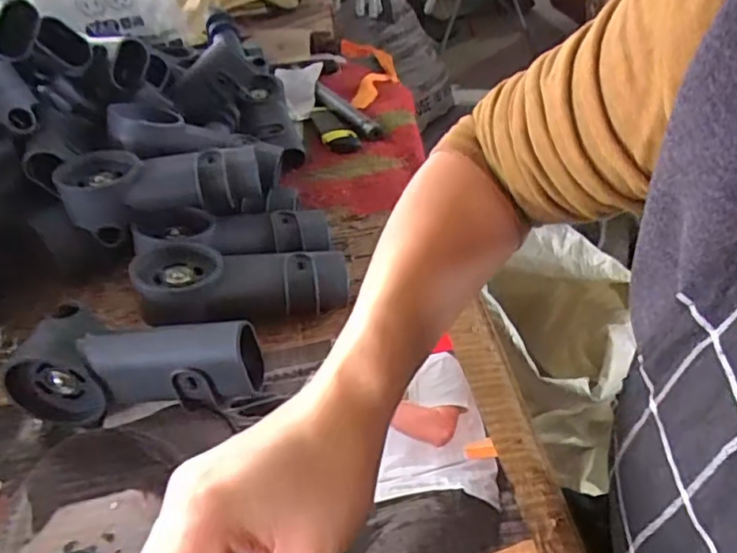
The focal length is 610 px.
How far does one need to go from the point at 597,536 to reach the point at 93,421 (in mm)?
371

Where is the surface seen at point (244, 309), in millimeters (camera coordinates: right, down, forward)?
(-96, 25, 484)

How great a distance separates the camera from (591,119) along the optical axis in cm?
27.5

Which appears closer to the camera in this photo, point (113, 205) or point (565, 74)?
point (565, 74)

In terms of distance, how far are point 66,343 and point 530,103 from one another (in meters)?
0.32

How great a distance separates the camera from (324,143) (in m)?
0.76

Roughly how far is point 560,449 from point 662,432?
87.8 cm

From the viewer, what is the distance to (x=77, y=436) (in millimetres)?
427

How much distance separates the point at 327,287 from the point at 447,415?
15.4 centimetres

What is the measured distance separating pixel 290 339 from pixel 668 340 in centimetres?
31.4

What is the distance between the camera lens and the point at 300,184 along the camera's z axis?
68.8 centimetres

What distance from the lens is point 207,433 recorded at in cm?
42.4

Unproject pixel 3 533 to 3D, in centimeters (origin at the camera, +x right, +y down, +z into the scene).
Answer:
(-21.3, 15.1, 37.8)

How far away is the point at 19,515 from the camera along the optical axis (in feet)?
1.27

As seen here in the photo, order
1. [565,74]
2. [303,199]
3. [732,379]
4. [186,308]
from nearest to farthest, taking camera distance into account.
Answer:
[732,379] → [565,74] → [186,308] → [303,199]

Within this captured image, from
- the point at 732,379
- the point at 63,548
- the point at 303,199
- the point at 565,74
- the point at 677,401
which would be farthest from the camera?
the point at 303,199

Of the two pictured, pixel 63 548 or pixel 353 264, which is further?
pixel 353 264

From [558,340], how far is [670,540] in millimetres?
922

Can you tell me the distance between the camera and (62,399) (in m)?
0.44

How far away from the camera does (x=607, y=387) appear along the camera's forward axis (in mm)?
762

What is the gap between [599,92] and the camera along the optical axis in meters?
0.27

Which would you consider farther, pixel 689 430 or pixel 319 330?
pixel 319 330

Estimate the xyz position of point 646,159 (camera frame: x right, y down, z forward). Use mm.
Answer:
(124, -52, 265)
